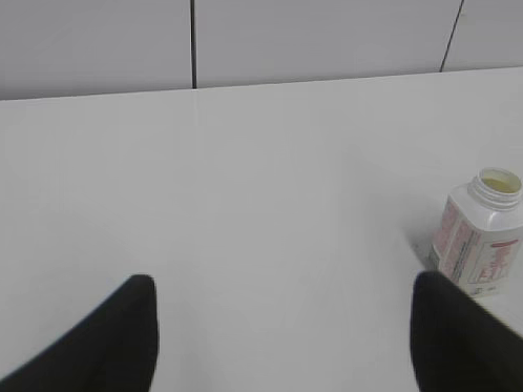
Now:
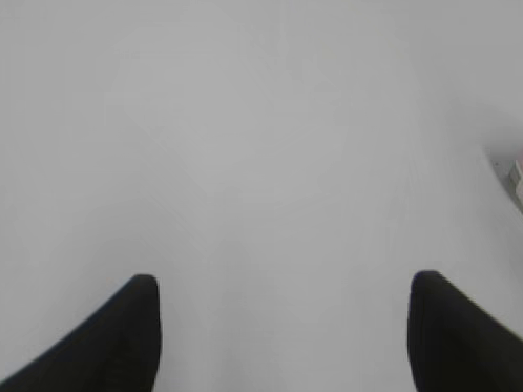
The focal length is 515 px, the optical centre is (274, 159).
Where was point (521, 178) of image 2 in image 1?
[440, 259]
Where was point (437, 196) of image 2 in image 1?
[365, 287]
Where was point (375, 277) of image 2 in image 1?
[314, 390]
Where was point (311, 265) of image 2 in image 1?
[247, 387]
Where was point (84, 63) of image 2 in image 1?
out of view
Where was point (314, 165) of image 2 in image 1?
[241, 272]
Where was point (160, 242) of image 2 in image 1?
hidden
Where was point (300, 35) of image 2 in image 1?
[216, 136]
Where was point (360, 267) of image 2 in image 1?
[298, 380]
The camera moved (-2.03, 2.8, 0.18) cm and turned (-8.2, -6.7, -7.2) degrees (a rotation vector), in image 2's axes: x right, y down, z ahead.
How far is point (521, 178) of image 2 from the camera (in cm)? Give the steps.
In image 1: (440, 259)
Lens distortion: small
Without the rotation = (440, 259) rotated by (8.2, 6.7, 7.2) degrees = (495, 211)
Parallax in y = 211 - 178 = 33 px
Pixels from centre = 211 - 159 = 52 px
Depth = (focal length * move down - pixels from centre * move ahead) / parallax = (515 * 2.8 - 52 * 0.18) / 33 = (1442 - 9.36) / 33 = 1432.64 / 33 = 43.4 cm
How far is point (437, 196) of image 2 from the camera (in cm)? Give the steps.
In image 1: (365, 287)
Lens distortion: small
Without the rotation = (365, 287) rotated by (8.2, 6.7, 7.2) degrees = (413, 227)
Parallax in y = 227 - 196 = 31 px
Pixels from centre = 227 - 159 = 68 px
Depth = (focal length * move down - pixels from centre * move ahead) / parallax = (515 * 2.8 - 68 * 0.18) / 31 = (1442 - 12.24) / 31 = 1429.76 / 31 = 46.1 cm
